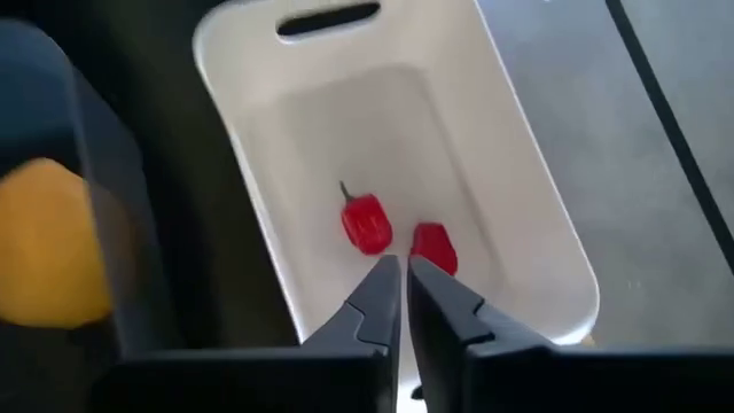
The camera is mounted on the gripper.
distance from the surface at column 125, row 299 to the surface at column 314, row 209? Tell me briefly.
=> roughly 11.3 cm
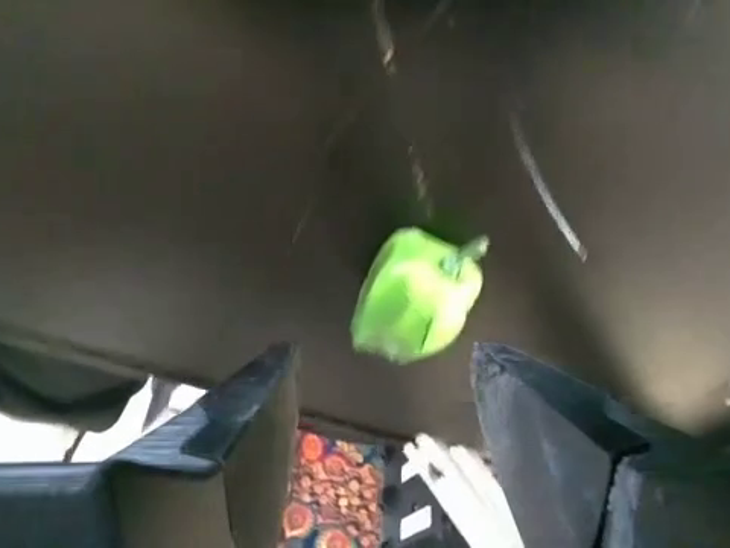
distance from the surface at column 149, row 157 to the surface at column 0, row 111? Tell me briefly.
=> roughly 3.5 cm
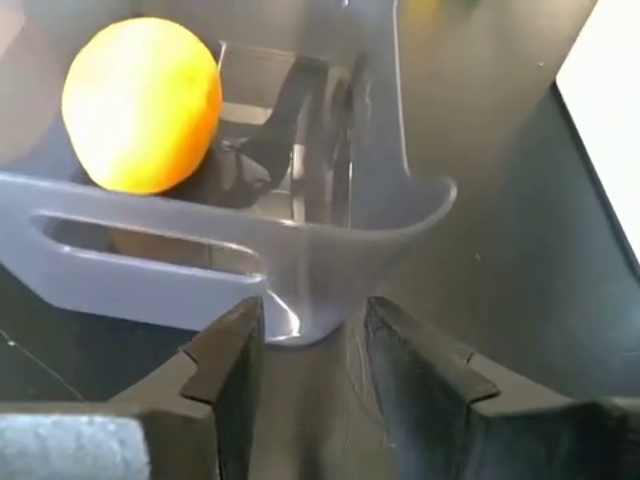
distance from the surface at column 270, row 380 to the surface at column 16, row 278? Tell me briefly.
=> roughly 10.1 cm
